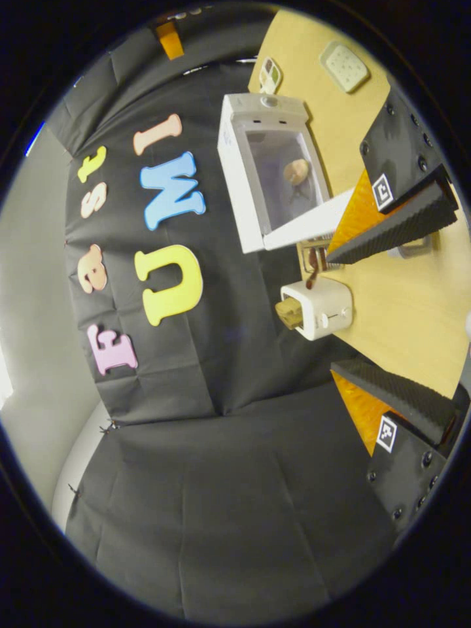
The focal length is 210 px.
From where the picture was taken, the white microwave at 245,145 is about 15 in away.
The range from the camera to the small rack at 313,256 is 20 in.
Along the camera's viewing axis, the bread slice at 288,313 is 22 in out.
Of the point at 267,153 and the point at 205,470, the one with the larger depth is the point at 205,470.
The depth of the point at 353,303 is 20 in.
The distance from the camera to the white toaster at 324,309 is 19 in.
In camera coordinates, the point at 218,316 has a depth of 34 in.
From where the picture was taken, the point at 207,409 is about 36 in away.
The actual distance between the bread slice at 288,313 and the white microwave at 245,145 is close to 18 in.
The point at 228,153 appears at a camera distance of 20 in.
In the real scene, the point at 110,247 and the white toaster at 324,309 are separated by 43 in, point to point.
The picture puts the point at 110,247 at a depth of 33 in.
